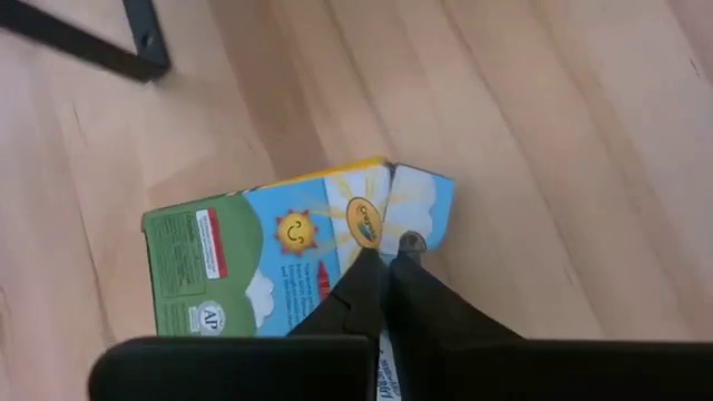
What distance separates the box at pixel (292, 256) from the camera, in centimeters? 11.6 centimeters.
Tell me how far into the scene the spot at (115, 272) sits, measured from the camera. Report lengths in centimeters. 17.8 centimeters.
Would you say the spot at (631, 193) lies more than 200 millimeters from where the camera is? No.
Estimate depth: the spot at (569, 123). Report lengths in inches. 4.4 inches.
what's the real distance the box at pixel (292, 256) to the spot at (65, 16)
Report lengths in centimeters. 19.6 centimeters.
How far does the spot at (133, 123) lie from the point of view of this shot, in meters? 0.175 meters.
